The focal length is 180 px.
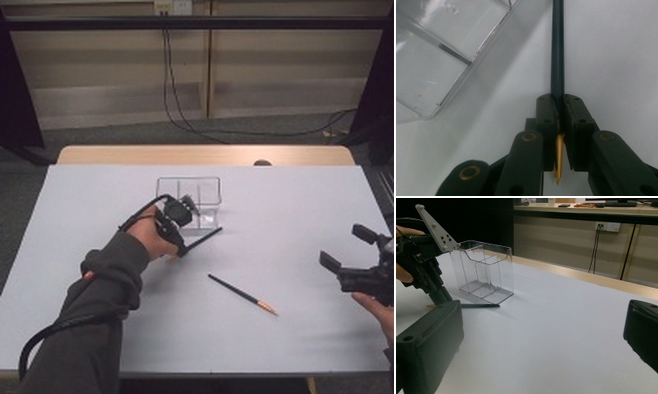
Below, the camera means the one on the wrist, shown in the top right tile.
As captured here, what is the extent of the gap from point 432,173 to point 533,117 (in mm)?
67

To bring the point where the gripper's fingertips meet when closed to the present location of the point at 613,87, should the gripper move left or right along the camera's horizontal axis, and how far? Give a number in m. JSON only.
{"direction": "right", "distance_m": 0.036}

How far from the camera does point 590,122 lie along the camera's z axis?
0.229ft

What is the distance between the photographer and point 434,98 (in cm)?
10.8

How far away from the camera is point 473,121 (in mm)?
109

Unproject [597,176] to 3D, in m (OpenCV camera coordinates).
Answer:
(0.026, 0.029, 0.064)

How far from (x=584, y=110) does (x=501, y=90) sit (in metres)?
0.052

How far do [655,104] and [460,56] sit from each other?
0.126 metres

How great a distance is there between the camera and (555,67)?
0.104 m

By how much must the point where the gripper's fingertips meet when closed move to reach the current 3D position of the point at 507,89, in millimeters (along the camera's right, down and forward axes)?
(-30, -13, -4)

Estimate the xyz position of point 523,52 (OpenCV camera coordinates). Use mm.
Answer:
(-2, -28, 109)

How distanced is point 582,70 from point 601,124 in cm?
3.6

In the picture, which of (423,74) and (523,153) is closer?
(523,153)

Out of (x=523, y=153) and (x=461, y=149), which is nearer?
(x=523, y=153)

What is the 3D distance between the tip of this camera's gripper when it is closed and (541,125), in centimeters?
4.5

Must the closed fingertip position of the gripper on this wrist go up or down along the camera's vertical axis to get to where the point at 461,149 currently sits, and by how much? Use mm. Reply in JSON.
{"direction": "down", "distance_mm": 23}

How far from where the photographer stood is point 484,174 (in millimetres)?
56

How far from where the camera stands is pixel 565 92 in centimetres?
10.3

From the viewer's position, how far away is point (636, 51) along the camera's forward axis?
10.9cm

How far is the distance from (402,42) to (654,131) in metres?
0.164

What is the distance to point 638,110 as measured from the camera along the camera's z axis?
10.8 centimetres

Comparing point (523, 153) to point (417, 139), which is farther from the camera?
point (417, 139)

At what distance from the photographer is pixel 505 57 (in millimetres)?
109

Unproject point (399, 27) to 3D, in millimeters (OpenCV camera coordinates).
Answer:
(-74, -41, 109)

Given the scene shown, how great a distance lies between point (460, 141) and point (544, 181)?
56 millimetres
